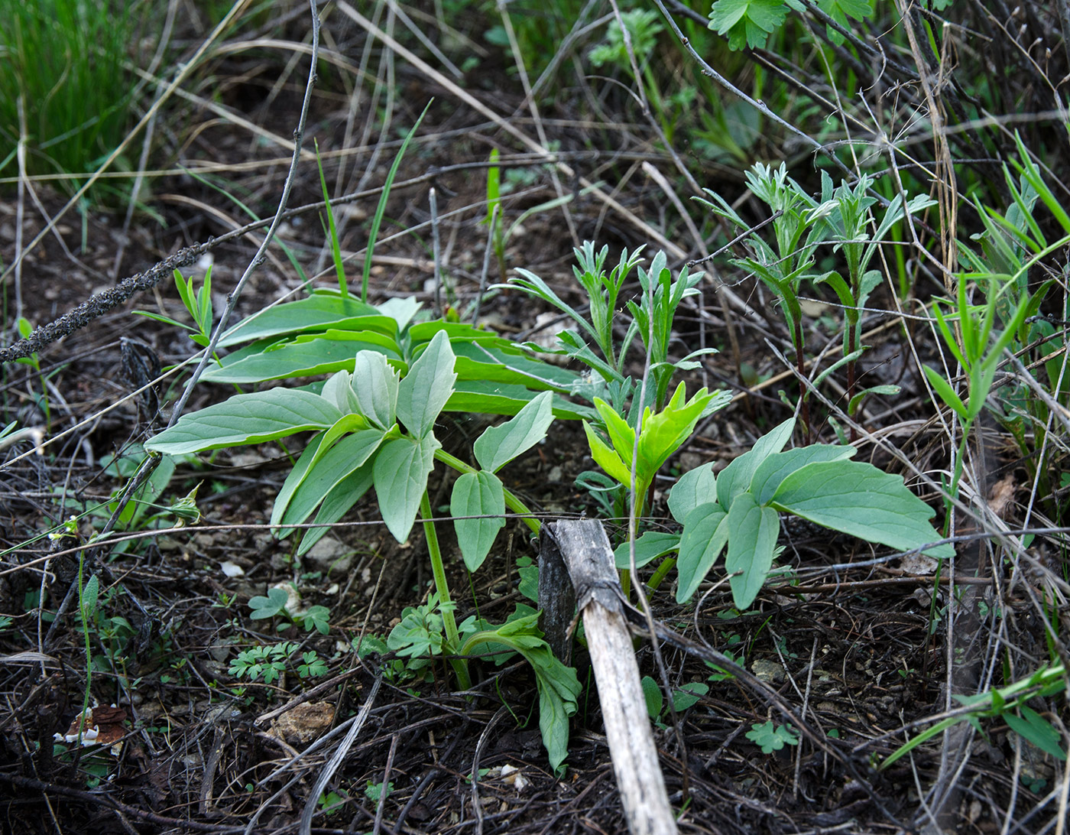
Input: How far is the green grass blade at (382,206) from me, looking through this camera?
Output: 564 millimetres.
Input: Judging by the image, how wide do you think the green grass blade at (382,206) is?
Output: 5 millimetres.
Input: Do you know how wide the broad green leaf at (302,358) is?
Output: 18 millimetres.
